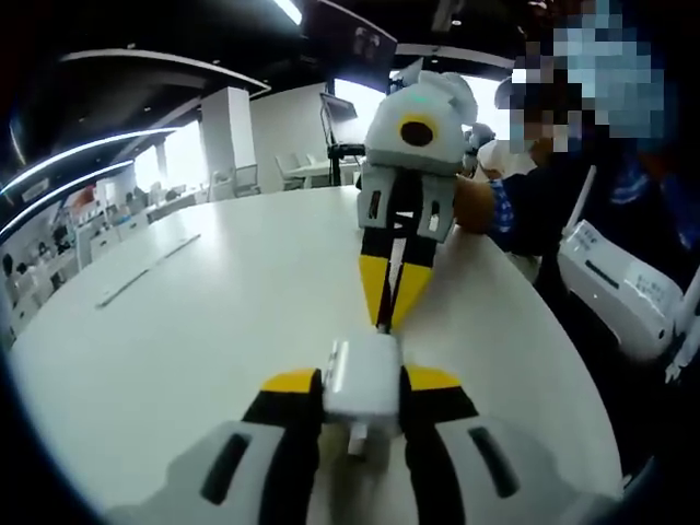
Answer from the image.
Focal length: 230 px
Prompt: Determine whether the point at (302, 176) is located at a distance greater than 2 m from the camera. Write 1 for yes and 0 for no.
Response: 1

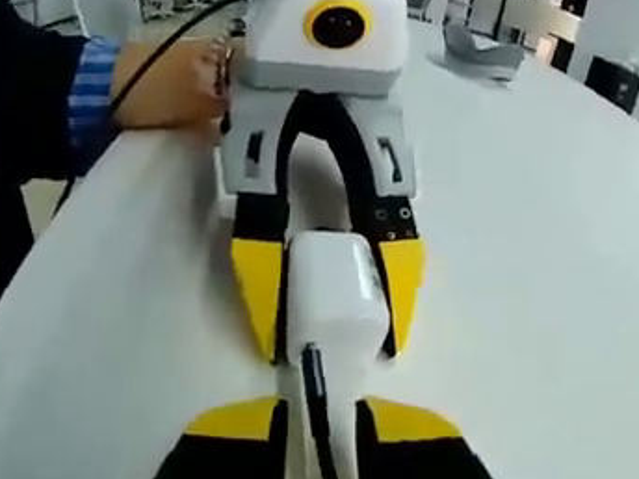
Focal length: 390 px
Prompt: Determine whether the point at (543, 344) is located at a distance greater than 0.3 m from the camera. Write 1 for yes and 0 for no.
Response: 0

